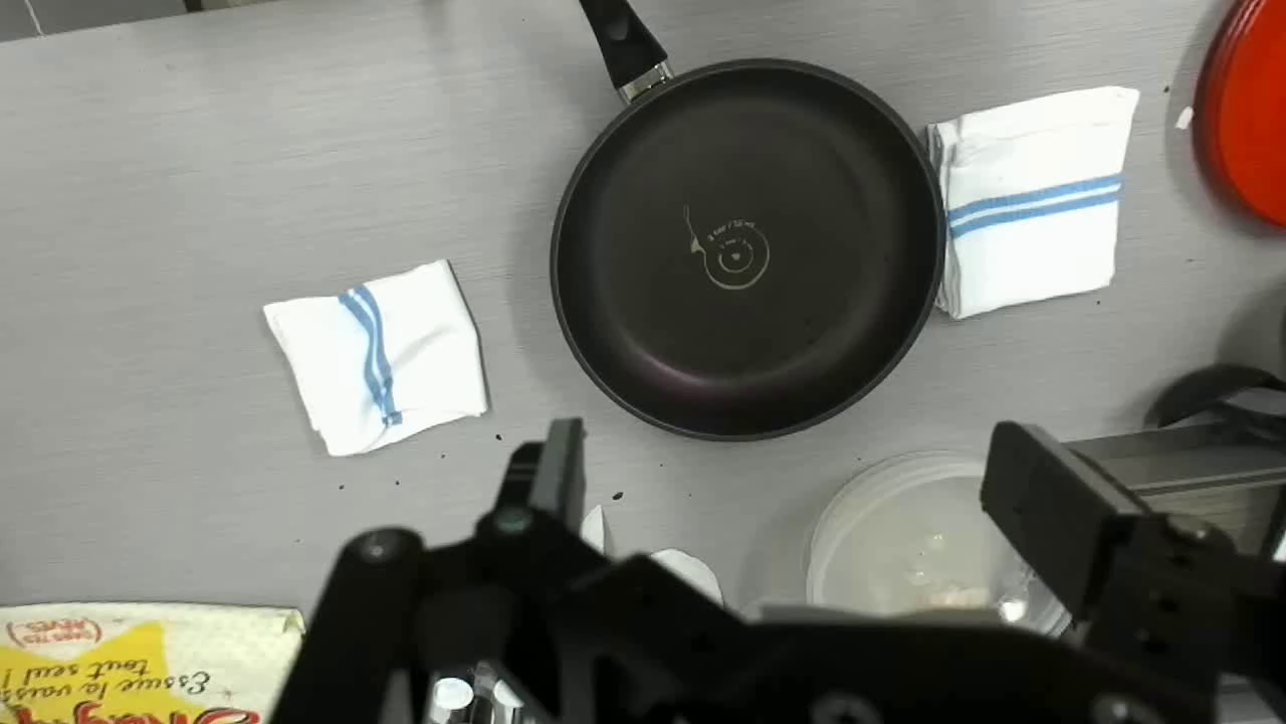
(1) which direction does the pan near 752,227 need to be dragged to reach the cloth near 377,343, right or left?
Solution: left
(2) Is the cloth near 377,343 narrower than a width of 30 cm?
Solution: yep
(3) Moving the cloth near 377,343 toward the pan near 752,227: up or down, as seen in the picture?
Solution: up
